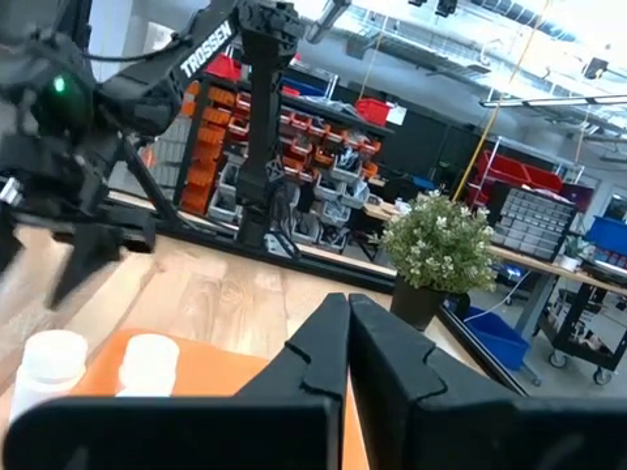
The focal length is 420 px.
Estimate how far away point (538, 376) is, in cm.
283.4
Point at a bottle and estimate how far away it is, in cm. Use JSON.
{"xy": [50, 371], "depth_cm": 25.9}
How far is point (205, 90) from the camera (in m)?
2.466
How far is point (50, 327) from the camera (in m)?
0.402
